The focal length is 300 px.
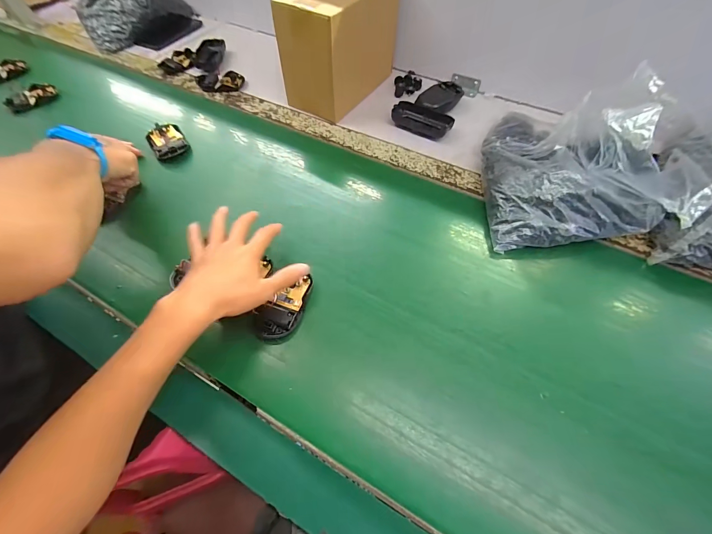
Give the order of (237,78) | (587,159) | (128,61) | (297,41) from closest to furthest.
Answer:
1. (587,159)
2. (297,41)
3. (237,78)
4. (128,61)

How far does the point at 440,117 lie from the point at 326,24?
9.33 inches

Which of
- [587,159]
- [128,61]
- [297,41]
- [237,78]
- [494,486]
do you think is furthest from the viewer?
[128,61]

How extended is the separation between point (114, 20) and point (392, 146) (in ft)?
2.52

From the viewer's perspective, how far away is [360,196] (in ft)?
1.56

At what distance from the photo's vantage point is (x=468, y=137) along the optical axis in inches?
21.00

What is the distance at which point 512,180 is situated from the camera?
1.394ft

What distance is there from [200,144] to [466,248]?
1.637 feet

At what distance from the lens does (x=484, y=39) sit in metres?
0.98

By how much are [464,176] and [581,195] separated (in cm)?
16.5

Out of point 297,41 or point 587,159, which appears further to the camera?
point 297,41

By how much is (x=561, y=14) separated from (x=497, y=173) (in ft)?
2.49

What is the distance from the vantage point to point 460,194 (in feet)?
1.54

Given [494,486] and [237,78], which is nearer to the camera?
[494,486]

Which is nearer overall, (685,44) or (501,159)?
(501,159)

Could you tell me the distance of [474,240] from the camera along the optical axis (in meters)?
0.42

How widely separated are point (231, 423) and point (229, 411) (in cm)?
1.2

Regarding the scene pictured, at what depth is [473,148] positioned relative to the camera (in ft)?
1.71

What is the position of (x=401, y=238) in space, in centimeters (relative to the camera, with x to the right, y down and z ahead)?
(6.7, -4.2, 44.7)

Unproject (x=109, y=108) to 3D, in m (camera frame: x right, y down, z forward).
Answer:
(-0.603, -0.388, 0.743)

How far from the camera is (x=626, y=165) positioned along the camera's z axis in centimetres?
34.9

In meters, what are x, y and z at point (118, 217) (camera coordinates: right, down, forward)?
(-0.368, -0.077, 0.471)

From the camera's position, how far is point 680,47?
2.029 feet
